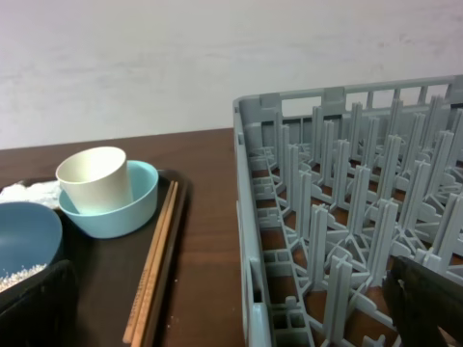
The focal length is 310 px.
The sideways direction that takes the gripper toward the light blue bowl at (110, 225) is left.
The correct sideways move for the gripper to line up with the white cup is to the left.
